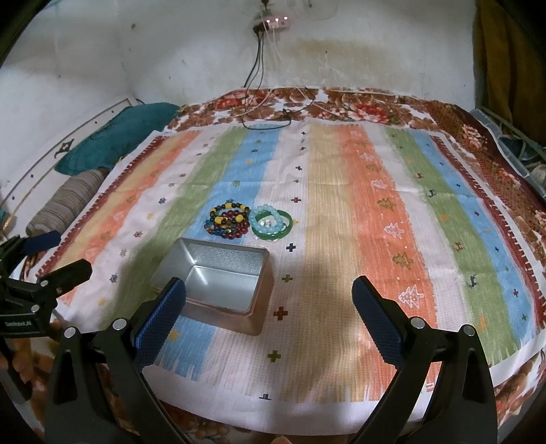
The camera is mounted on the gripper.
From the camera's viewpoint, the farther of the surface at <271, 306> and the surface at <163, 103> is the surface at <163, 103>.
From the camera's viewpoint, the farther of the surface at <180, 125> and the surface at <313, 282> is the surface at <180, 125>.
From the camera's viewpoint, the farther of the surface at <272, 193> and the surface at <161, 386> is the surface at <272, 193>.
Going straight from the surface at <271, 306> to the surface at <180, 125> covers 37 inches.
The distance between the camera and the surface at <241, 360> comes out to 8 inches.
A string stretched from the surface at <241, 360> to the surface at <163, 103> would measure 48 inches.
